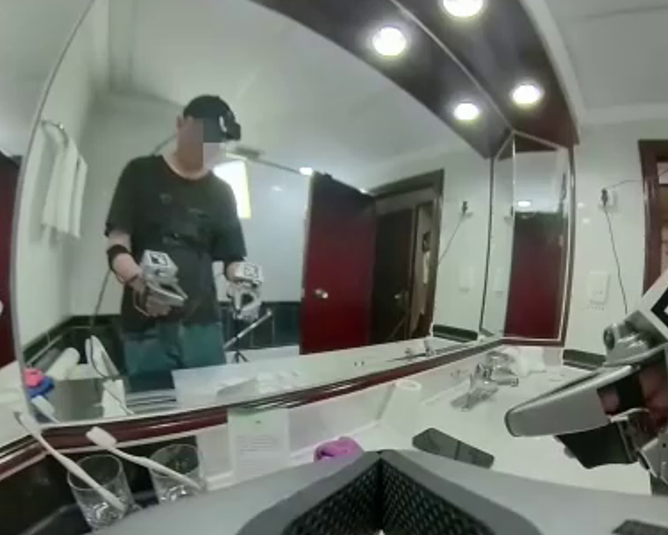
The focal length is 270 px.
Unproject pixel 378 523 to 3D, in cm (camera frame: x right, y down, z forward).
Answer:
(1.4, 10.0, 7.6)

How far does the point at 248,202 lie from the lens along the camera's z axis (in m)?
2.041

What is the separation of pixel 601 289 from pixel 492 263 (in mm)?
601

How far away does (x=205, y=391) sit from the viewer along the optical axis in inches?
28.25

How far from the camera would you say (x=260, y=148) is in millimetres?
2030

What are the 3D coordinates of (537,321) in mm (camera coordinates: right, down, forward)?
(1022, 247, 1106)

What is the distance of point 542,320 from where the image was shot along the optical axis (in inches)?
43.00

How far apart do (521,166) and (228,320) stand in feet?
8.223

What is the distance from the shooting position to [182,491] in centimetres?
28.6

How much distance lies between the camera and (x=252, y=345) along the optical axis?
2549mm

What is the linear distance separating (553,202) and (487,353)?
896 millimetres

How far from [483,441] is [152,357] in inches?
41.29

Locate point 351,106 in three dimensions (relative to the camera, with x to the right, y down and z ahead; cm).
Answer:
(8.1, -93.8, 148.6)

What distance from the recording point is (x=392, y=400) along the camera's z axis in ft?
1.855

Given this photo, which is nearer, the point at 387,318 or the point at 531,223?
the point at 531,223

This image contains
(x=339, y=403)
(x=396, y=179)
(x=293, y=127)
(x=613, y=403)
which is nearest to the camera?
(x=613, y=403)

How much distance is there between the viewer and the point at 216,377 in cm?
82.9

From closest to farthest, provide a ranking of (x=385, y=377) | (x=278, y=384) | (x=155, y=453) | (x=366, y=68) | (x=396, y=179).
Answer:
(x=155, y=453)
(x=385, y=377)
(x=278, y=384)
(x=366, y=68)
(x=396, y=179)

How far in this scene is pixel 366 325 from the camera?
7.214 ft

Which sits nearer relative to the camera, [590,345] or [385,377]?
[385,377]

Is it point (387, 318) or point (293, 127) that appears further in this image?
point (387, 318)

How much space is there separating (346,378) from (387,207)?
1814 mm
